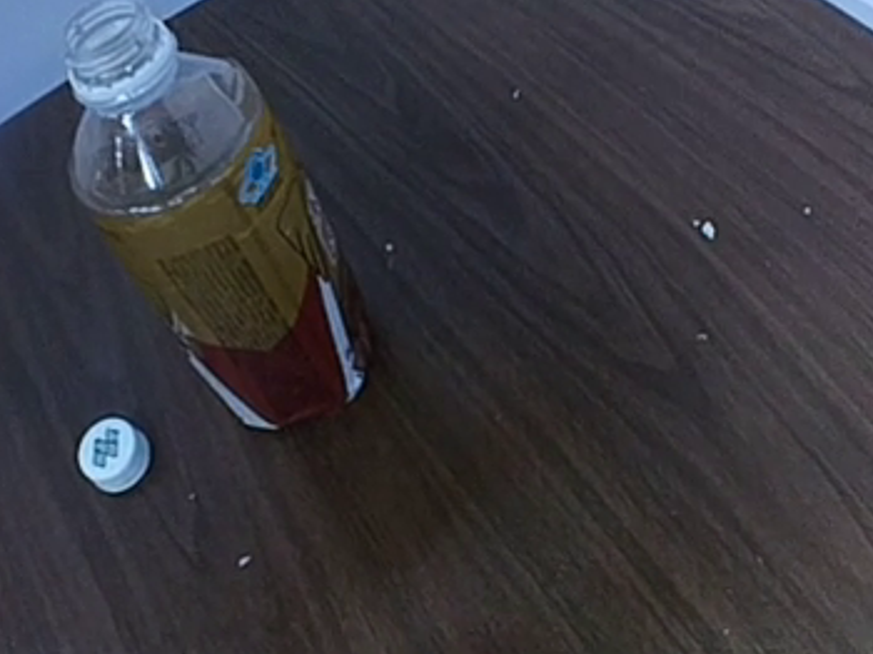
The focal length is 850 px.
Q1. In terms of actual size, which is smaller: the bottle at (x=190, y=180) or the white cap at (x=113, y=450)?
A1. white cap

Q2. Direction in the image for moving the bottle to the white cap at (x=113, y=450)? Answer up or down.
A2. down

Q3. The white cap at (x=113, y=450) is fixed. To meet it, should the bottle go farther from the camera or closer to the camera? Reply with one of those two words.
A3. farther

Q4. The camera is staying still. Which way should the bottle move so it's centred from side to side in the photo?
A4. right

